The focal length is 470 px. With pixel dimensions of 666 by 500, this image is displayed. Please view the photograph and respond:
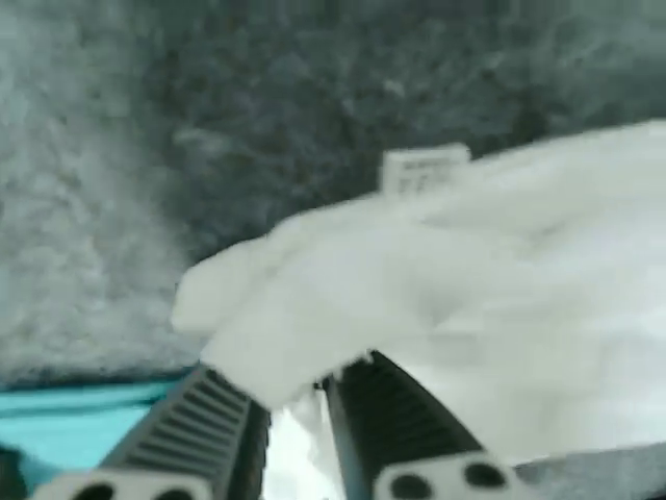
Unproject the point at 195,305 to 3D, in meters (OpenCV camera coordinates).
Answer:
(-0.032, 0.013, 0.111)

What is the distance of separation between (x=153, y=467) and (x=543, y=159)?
3.76 inches

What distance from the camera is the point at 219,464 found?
79 millimetres

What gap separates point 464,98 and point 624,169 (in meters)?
0.04

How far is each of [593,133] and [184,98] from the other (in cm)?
8.4

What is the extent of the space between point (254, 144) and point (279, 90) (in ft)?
0.04

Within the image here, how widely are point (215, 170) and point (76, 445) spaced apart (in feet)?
0.34

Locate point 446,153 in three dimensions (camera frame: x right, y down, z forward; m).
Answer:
(0.024, -0.021, 0.099)

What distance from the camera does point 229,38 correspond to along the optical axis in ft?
0.26

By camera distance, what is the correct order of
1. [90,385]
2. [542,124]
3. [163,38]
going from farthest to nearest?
[90,385], [542,124], [163,38]

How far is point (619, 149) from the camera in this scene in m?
0.10

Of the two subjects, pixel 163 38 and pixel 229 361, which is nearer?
pixel 163 38

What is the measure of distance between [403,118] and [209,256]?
2.07 inches

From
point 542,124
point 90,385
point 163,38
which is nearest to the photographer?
point 163,38

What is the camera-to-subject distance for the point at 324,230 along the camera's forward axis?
102mm

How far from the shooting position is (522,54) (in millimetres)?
87

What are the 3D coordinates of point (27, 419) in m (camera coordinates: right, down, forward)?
(-0.083, 0.046, 0.129)

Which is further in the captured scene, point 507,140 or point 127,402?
point 127,402

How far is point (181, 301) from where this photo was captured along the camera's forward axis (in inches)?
4.43

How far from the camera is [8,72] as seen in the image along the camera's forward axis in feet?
0.25

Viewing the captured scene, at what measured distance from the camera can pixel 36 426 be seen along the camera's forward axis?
0.433 feet

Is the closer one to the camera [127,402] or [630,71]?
[630,71]

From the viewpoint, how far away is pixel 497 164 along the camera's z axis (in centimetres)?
10.1
